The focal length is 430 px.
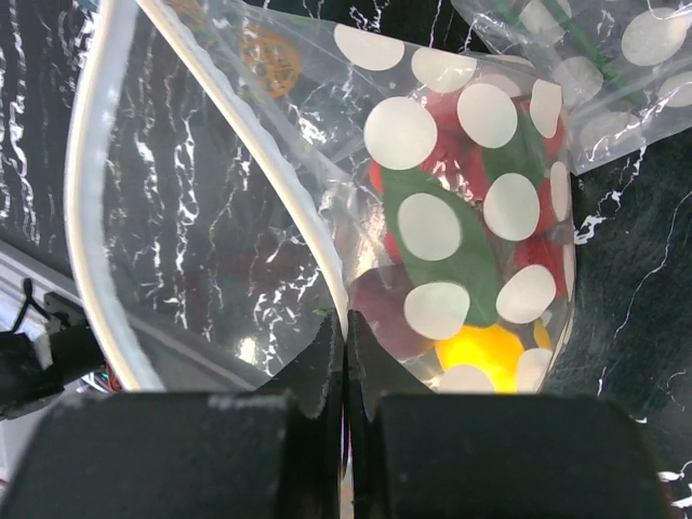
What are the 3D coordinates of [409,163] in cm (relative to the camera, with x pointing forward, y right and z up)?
(16.3, 2.3, 3.9)

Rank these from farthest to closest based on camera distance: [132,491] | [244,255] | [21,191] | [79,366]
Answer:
[21,191], [79,366], [244,255], [132,491]

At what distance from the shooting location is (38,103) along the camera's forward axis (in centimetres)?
47.8

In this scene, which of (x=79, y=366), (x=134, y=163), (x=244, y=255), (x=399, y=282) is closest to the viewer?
(x=399, y=282)

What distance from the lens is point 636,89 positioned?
0.789 ft

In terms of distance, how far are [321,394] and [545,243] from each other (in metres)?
0.148

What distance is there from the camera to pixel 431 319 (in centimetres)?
16.4

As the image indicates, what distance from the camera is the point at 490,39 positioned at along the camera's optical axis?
0.869 ft

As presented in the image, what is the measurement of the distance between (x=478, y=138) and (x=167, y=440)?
164 mm

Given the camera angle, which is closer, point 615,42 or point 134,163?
point 615,42

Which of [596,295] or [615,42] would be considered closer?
[615,42]

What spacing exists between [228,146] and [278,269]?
0.119 metres

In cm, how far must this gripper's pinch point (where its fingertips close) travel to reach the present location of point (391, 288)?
2.3

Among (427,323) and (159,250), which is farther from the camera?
(159,250)

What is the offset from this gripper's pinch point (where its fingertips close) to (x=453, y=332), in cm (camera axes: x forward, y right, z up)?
(1.8, 4.2, -0.8)

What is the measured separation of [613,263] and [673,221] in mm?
40

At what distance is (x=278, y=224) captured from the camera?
37.6cm

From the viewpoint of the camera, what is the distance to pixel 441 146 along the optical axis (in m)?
0.165

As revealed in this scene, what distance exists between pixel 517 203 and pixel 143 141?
0.382 metres

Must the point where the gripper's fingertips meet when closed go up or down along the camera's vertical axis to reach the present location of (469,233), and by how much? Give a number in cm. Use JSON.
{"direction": "up", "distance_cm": 3.2}

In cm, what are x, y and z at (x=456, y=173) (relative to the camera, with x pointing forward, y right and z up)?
(16.8, 4.2, 3.6)

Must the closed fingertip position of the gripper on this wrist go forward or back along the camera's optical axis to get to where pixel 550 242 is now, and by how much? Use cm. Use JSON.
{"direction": "forward", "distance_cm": 4.2}

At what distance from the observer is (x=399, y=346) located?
0.528 feet

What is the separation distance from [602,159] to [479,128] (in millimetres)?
134

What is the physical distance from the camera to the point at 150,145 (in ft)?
1.373

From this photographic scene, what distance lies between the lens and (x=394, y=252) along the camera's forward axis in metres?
0.161

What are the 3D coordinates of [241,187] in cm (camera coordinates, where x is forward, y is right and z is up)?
(38.3, -9.8, 6.9)
